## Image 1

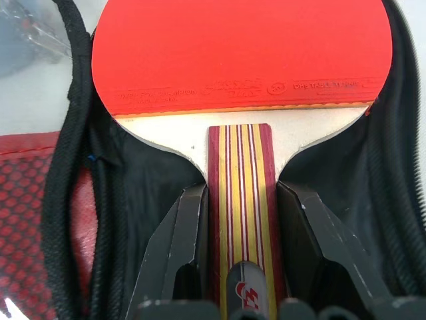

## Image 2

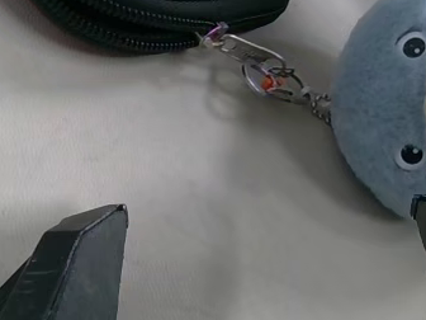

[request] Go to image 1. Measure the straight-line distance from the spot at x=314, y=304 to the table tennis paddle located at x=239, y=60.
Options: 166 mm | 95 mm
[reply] 95 mm
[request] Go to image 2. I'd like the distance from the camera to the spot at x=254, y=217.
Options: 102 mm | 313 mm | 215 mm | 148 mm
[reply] 148 mm
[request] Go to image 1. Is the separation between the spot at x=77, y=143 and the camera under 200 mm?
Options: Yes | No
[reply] Yes
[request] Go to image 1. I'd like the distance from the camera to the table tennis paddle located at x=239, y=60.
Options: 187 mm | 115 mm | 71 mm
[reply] 115 mm
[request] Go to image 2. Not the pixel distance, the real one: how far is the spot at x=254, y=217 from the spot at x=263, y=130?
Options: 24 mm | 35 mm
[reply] 35 mm
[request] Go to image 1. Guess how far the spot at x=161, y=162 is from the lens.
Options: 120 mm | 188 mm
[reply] 120 mm
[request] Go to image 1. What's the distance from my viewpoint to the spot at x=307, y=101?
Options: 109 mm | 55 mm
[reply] 109 mm
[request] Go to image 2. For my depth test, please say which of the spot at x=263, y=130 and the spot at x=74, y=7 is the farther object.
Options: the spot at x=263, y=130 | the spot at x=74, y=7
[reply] the spot at x=263, y=130
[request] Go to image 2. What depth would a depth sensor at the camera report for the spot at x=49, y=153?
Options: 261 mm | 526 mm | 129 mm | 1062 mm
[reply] 129 mm
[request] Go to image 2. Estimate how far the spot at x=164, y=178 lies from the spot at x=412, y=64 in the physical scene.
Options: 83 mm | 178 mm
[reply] 83 mm
